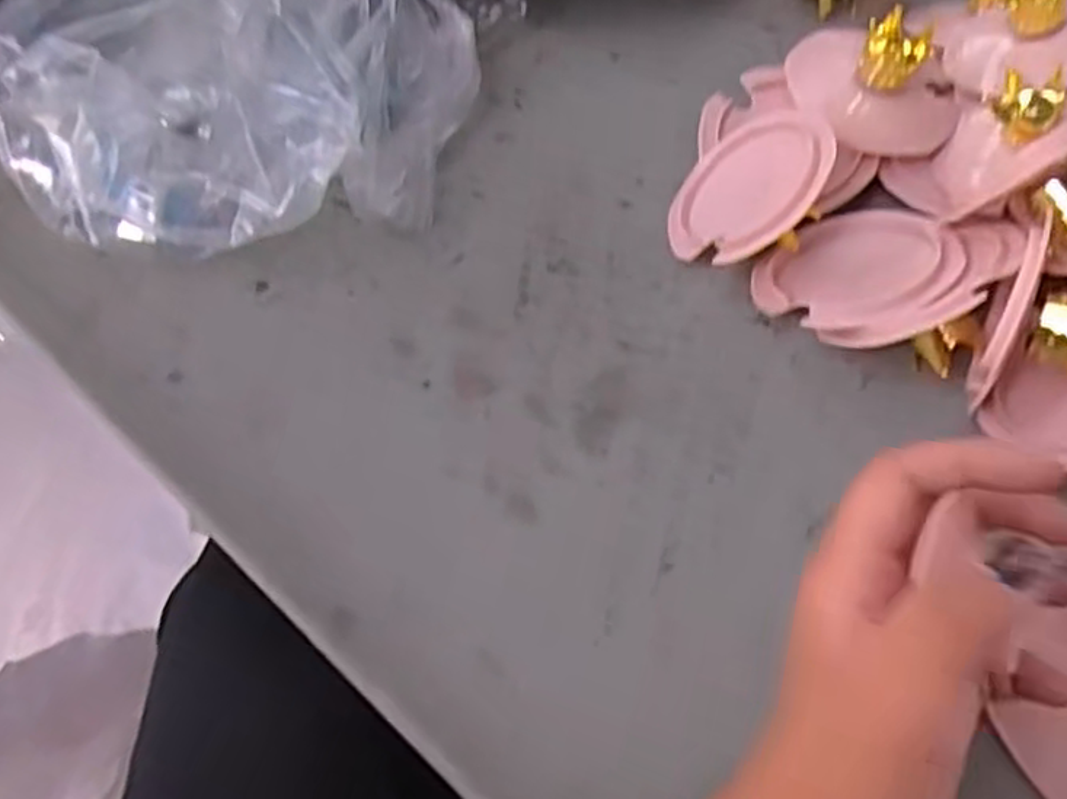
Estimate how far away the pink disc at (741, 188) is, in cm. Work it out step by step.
Endpoints: (675, 257), (825, 124)
True span ≈ 8.2 cm
Apparent span = sqrt((825 - 675)^2 + (257 - 124)^2) = 200 px
Focal length ≈ 920 px
Depth = focal length * true span / apparent span = 920 * 8.2 / 200 = 37.7 cm
